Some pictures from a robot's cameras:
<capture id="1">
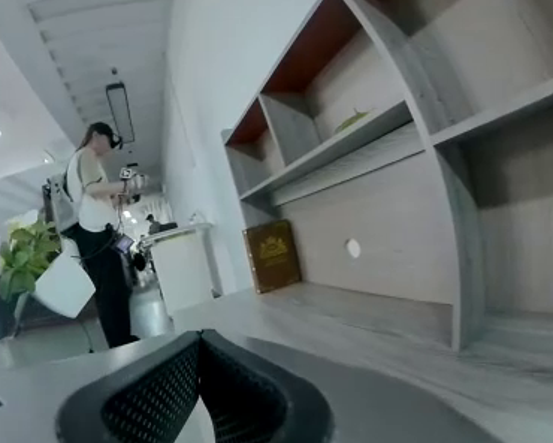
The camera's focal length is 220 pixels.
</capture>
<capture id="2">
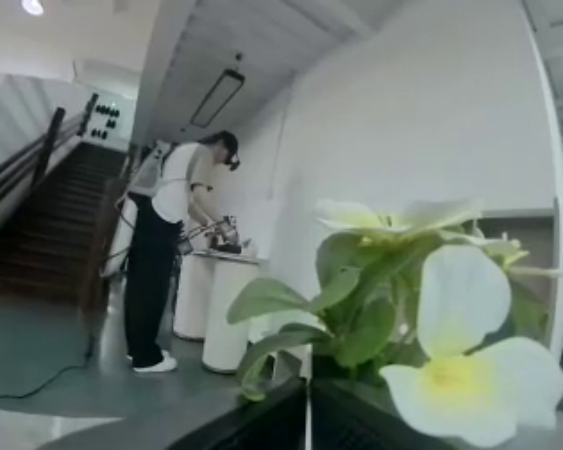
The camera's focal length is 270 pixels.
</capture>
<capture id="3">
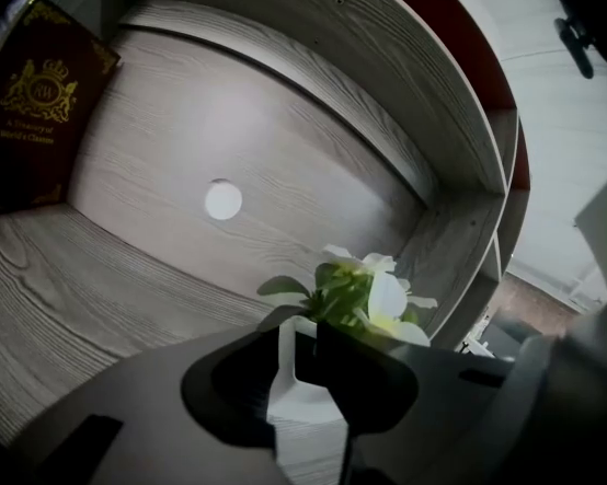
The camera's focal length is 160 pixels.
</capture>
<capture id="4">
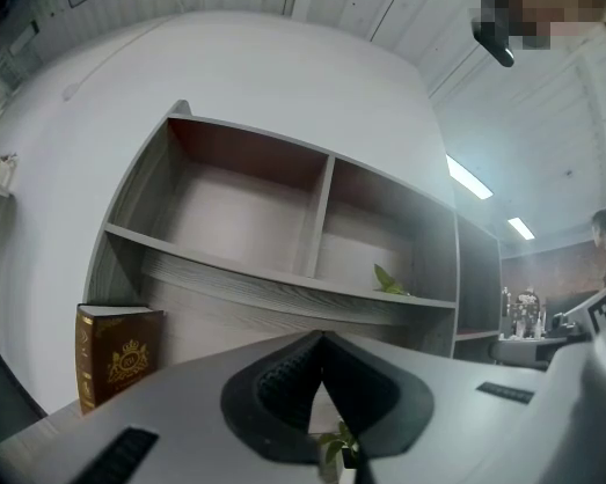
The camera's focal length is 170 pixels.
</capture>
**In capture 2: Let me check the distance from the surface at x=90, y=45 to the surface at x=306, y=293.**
5.826 m

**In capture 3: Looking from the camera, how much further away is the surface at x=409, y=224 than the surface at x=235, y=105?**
0.124 m

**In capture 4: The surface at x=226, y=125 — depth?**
0.246 m

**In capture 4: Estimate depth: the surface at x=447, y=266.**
0.300 m

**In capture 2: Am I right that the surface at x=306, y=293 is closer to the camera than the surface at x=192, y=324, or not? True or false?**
True

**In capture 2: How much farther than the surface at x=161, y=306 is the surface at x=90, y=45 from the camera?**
2.620 m

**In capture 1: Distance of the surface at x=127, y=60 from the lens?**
1.614 m

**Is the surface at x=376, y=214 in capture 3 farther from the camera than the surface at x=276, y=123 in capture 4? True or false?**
False

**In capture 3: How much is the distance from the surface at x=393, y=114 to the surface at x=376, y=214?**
0.147 m

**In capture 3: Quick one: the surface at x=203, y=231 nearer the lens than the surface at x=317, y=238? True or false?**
True

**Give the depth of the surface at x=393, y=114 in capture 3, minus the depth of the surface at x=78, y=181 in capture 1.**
-0.768 m

